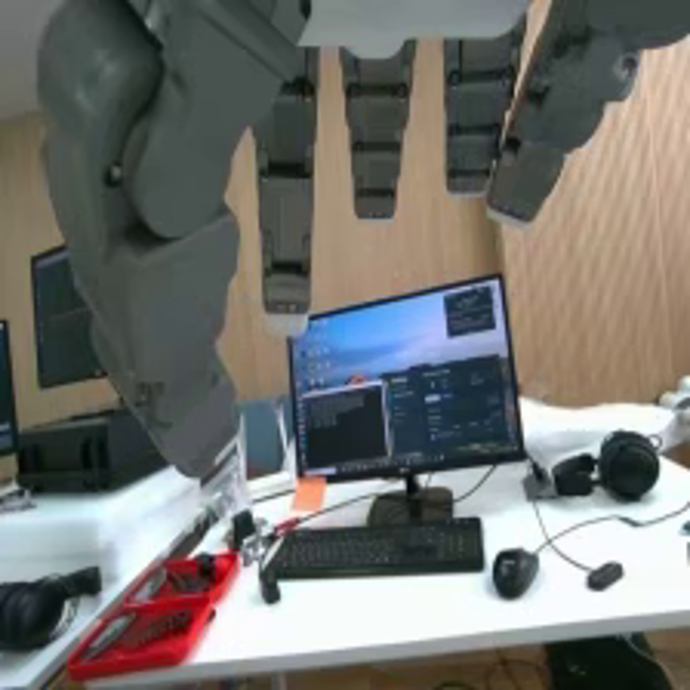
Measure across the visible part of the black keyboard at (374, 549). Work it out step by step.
Actual size ≈ 43.7 cm
Edge pixels: (275, 555), (481, 544)
Size in pixels = √((481 - 275)² + (555 - 544)²) = 206 px
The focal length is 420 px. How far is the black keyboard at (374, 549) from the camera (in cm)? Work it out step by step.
Depth = focal length · actual size / size in pixels = 420 · 43.7 / 206 = 89.1 cm
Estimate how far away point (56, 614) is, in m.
0.824
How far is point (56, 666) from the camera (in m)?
0.760
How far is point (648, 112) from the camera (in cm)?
234.8
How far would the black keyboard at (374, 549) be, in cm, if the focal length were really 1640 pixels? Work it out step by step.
Depth = focal length · actual size / size in pixels = 1640 · 43.7 / 206 = 347.9 cm
